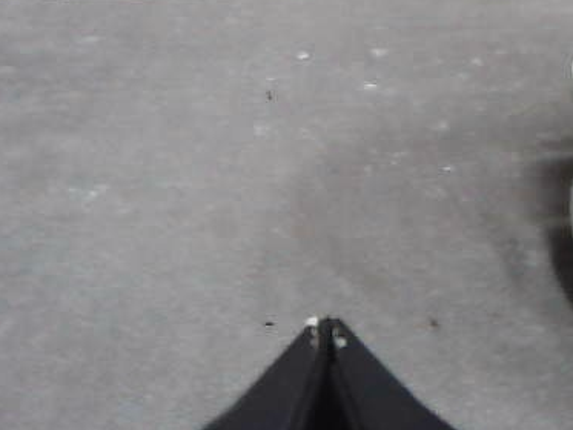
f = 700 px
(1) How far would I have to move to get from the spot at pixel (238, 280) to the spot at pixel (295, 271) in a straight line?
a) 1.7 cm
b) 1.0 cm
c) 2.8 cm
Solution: c
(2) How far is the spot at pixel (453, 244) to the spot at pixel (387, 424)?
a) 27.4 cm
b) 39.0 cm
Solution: a
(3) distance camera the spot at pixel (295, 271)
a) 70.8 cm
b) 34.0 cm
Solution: b
